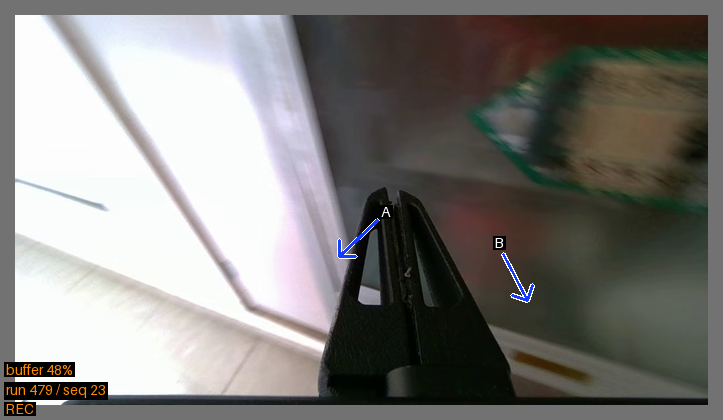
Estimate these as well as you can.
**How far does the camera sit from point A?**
around 489 mm

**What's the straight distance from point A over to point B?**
around 242 mm

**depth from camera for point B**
around 381 mm

